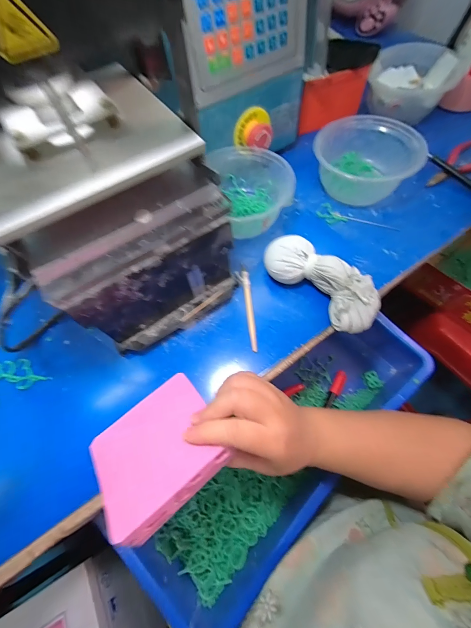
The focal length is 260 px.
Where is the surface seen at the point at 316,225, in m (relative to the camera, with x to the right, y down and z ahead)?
(0.112, -0.122, 0.358)

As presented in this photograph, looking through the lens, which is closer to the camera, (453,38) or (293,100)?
(293,100)

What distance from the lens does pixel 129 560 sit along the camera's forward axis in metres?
0.28

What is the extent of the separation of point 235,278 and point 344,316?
0.13 m

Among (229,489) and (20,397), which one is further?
(229,489)

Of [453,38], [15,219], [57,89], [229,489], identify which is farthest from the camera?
[453,38]

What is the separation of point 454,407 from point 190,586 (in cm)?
101.3

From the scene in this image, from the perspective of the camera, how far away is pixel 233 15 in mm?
264

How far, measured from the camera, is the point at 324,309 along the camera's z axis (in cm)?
29.3

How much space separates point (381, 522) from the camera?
29.5cm

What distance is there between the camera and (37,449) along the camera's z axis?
276 mm

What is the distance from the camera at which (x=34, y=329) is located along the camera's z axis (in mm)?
299

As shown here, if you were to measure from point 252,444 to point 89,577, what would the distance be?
13.40 inches

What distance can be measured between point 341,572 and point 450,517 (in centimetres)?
11.9

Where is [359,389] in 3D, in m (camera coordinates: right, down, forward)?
(0.193, 0.117, 0.401)

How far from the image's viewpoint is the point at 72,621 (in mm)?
313

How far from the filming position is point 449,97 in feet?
1.41

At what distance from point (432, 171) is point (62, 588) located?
755 millimetres

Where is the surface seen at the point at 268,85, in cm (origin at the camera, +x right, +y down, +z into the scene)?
(4.3, -29.6, 33.5)

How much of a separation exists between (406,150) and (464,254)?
425mm

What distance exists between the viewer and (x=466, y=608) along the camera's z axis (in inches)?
6.12

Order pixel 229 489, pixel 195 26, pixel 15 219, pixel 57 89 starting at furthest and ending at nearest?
pixel 229 489
pixel 195 26
pixel 57 89
pixel 15 219

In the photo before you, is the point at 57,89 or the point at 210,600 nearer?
the point at 57,89
